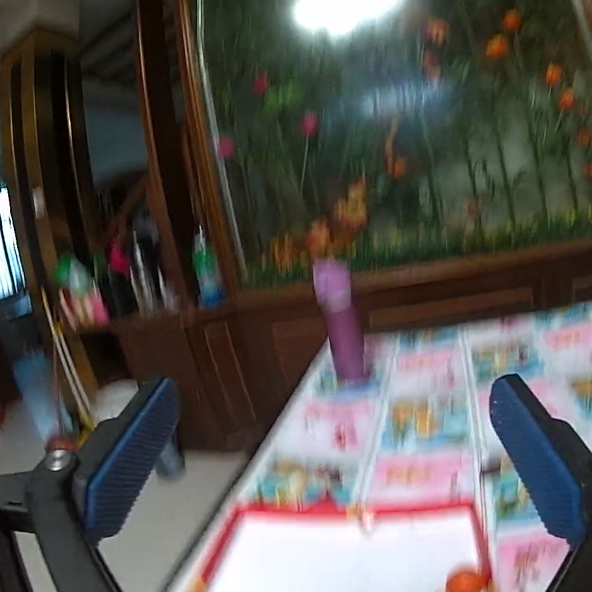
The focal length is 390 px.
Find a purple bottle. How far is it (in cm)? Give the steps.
Pixel: (331, 275)
Edges: (328, 260), (353, 382)
Size in the image = √((353 - 328)² + (382 - 260)²) = 125 px
True size ≈ 22.7 cm
Distance = focal length · true size / size in the image = 390 · 22.7 / 125 = 70.8 cm
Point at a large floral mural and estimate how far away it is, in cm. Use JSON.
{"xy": [429, 116], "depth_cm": 138.5}
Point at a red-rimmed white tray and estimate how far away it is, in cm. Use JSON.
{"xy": [274, 566], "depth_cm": 30.3}
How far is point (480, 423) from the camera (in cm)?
48.6
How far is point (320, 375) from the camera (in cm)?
72.5
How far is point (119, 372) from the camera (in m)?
1.962
